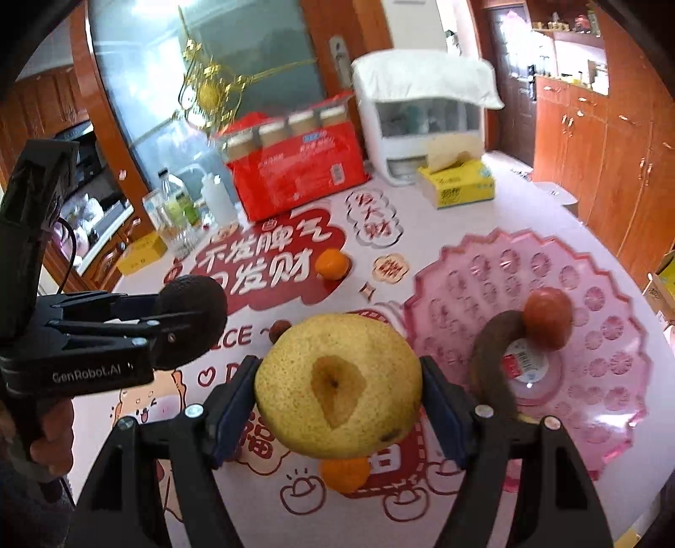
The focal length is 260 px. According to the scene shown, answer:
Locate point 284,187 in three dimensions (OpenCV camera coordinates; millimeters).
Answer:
(-112, -213, 498)

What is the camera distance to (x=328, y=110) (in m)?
0.449

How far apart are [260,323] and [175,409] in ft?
0.563

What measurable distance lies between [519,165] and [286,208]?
9.210 ft

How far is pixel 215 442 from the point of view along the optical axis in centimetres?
6.3

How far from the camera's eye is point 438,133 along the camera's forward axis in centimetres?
42.0

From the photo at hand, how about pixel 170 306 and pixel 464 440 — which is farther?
pixel 170 306

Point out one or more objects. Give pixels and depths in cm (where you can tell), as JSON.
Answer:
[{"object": "yellow pear", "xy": [338, 385], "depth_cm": 9.1}, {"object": "yellow tissue box", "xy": [458, 183], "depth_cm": 39.1}, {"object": "white appliance", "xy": [422, 126], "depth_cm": 42.1}, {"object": "small red fruit", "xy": [279, 330]}, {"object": "small yellow box", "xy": [141, 253], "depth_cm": 55.0}, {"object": "red apple", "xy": [549, 318], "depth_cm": 18.2}]

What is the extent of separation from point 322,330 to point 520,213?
18.46 inches

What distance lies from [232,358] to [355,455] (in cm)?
26.2

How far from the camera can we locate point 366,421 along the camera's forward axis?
0.270 ft

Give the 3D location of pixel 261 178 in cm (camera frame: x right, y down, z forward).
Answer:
(-15.5, -22.7, 47.1)

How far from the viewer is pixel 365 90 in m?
0.346

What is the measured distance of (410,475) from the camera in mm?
174

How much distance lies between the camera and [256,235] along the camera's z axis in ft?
1.661

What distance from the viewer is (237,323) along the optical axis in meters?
0.344

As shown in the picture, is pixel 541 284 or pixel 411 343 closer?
pixel 411 343

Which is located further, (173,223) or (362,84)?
(173,223)
